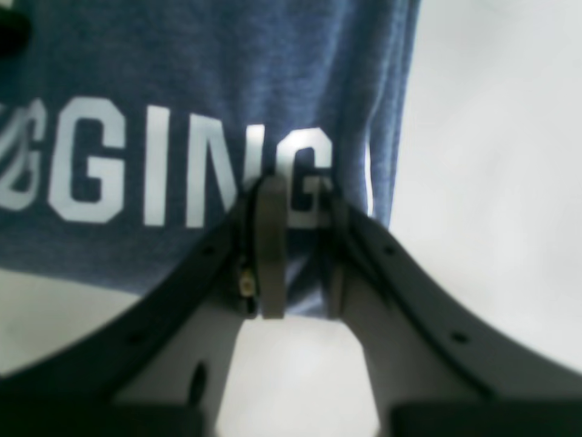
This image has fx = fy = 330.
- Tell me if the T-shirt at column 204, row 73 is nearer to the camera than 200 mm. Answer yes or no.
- yes
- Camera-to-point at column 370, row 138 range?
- 116 mm
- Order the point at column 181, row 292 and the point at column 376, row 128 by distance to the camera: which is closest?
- the point at column 181, row 292
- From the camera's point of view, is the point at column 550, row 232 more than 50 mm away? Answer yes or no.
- yes
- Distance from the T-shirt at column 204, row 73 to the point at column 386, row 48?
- 63 mm
